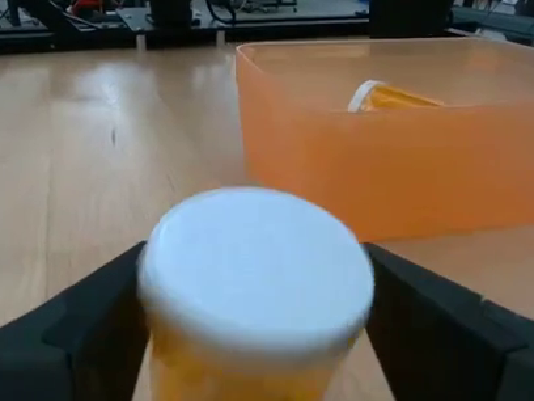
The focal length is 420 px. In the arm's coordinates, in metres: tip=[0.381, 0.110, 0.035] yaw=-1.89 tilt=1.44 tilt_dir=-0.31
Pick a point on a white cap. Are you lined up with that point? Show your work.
White cap: at (255, 277)
Going straight down, the gripper lands at: (262, 383)
Error right in the image ≈ -0.004 m
Error up in the image ≈ -0.030 m (measured parallel to the ground, though from here the point appears above the landing spot)
Image right, in the arm's axes = (cos(yaw), sin(yaw)) = (cos(-1.89), sin(-1.89)) = (-0.314, -0.949)
Image up, in the arm's axes = (-sin(yaw), cos(yaw)) = (0.949, -0.314)
Move = error right · image right + error up · image up = -0.004 · (-0.314, -0.949) + (-0.030) · (0.949, -0.314) = (-0.027, 0.013) m
Goal = tip + move = (0.381, 0.110) + (-0.027, 0.013) = (0.354, 0.123) m
Length of the move = √((-0.027)² + 0.013²) = 0.030 m
Lined up (within 0.02 m)? 0.030 ≥ 0.02, so no
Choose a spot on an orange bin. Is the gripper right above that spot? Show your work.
Orange bin: at (500, 159)
Going straight down, the gripper lands at: (262, 383)
Error right in the image ≈ 0.112 m
Error up in the image ≈ 0.084 m
Image right, in the arm's axes = (cos(yaw), sin(yaw)) = (cos(-1.89), sin(-1.89)) = (-0.314, -0.949)
Image up, in the arm's axes = (-sin(yaw), cos(yaw)) = (0.949, -0.314)
Move = error right · image right + error up · image up = 0.112 · (-0.314, -0.949) + 0.084 · (0.949, -0.314) = (0.045, -0.133) m
Goal = tip + move = (0.381, 0.110) + (0.045, -0.133) = (0.426, -0.023) m
Length of the move = √(0.045² + (-0.133)²) = 0.140 m
Lined up (within 0.02 m)? 0.140 ≥ 0.02, so no
